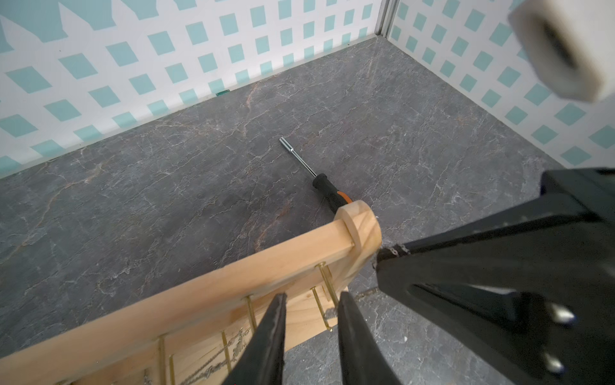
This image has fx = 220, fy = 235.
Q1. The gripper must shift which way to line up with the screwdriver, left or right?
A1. Right.

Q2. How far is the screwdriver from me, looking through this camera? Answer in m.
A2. 0.304 meters.

